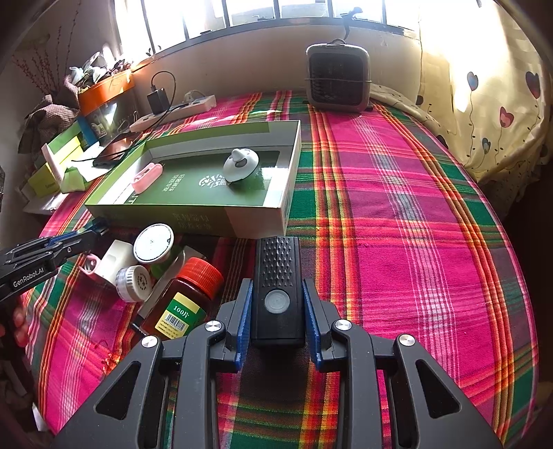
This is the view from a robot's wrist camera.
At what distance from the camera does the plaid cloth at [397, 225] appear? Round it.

6 in.

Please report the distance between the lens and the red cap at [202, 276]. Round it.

5 in.

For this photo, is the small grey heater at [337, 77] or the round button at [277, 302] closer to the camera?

The round button.

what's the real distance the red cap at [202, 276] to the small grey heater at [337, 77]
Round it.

14 in.

